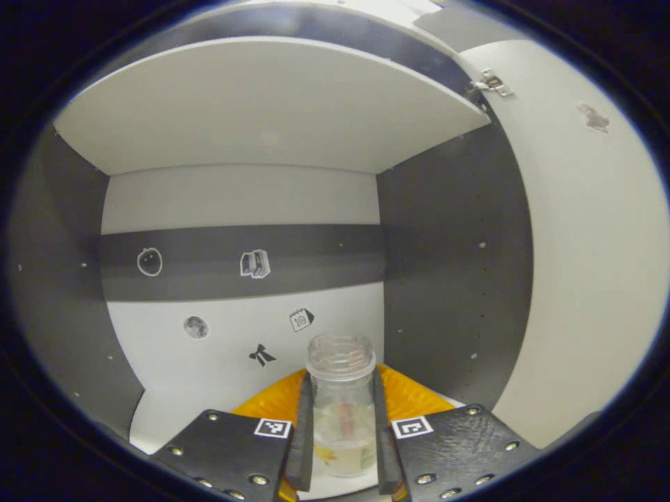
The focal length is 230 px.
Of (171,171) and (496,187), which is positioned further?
(171,171)

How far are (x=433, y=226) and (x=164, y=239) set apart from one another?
0.40 metres

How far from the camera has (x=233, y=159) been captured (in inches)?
11.56

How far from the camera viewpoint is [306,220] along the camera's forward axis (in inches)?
14.14

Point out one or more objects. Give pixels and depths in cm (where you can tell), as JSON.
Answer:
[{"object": "clear bottle", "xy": [342, 404]}, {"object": "shelf", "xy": [264, 104], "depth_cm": 17.4}, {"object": "cabinet", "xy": [453, 265], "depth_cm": 27.1}]

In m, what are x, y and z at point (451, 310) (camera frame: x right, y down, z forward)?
(0.162, 0.094, 0.271)

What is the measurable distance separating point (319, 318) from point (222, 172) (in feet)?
1.04

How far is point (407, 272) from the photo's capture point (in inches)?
14.10

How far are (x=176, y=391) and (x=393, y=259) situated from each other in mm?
488

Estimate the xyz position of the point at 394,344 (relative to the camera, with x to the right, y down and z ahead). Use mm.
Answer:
(115, 203, 384)

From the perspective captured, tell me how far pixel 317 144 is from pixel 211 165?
0.18 meters

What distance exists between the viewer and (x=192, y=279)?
279 mm

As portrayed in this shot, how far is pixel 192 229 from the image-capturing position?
0.930 ft

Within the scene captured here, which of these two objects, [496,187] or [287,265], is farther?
[287,265]

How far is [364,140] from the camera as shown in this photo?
0.898ft

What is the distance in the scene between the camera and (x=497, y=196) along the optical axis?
7.92 inches

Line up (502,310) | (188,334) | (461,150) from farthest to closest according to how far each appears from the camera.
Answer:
(188,334) → (461,150) → (502,310)

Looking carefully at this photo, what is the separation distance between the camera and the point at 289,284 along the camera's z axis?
33.9 cm
